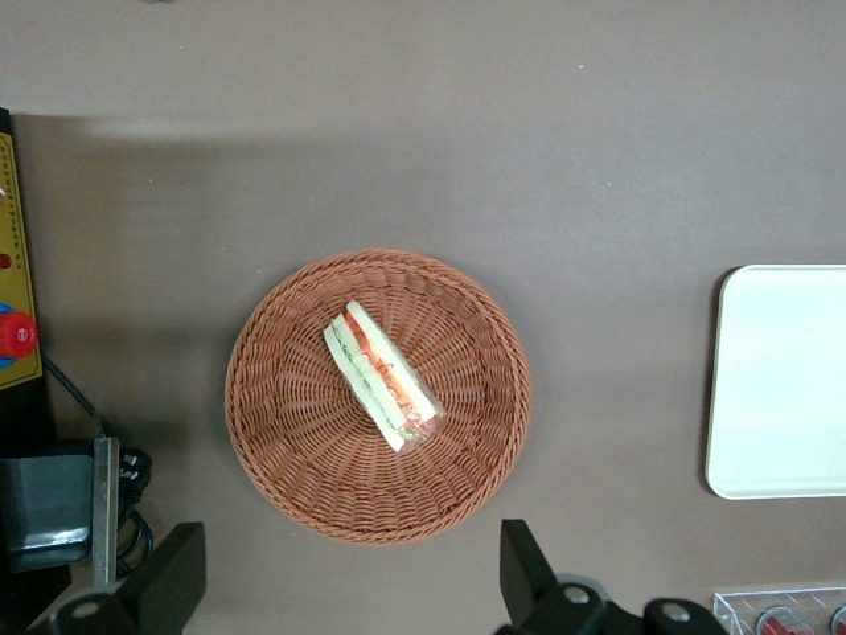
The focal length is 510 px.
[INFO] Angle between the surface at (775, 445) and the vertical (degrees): 89
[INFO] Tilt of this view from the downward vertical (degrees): 7
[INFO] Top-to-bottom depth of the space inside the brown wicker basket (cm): 4.3
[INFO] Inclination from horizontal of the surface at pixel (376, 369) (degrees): 42
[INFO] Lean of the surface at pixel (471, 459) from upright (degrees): 41
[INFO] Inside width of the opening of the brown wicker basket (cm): 27.3
